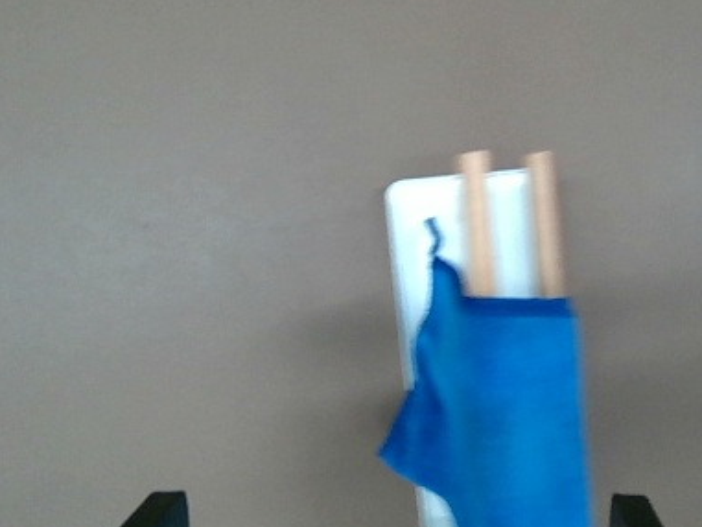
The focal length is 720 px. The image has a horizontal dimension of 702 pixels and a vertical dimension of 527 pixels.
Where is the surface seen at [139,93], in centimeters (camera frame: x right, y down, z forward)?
(-13.5, -11.0, 48.2)

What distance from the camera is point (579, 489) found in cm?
36.4

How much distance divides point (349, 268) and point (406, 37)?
160mm

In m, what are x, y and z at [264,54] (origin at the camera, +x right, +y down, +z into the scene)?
(-0.056, -0.138, 0.482)

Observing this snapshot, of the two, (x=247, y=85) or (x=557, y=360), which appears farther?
(x=247, y=85)

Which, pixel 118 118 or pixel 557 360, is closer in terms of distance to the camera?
pixel 557 360

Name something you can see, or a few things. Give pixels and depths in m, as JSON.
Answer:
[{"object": "towel", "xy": [513, 446], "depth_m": 0.357}, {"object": "rails", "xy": [542, 198], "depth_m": 0.373}]

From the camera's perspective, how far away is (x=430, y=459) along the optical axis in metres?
0.426

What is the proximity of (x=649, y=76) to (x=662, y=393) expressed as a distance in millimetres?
224

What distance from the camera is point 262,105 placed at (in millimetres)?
482

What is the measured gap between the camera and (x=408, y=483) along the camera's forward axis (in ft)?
1.571

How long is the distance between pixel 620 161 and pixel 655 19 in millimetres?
104

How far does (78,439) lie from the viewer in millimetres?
481

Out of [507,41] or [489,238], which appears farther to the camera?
[507,41]

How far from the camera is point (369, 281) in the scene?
18.91 inches

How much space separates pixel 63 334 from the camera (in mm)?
482

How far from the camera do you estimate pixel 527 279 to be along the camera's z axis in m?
0.465

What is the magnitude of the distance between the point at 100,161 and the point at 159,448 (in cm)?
18.9
